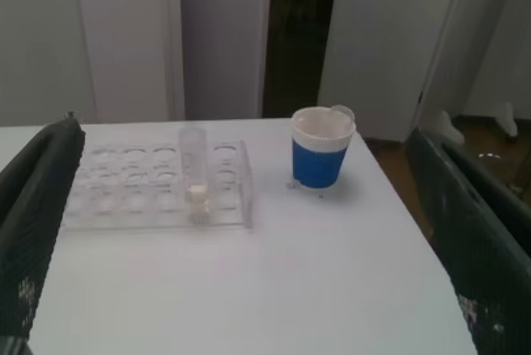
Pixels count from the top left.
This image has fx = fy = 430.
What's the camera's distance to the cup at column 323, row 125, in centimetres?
54.2 cm.

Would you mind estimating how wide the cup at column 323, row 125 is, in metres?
0.064 m.

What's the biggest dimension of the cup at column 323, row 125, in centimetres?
10.2 cm.

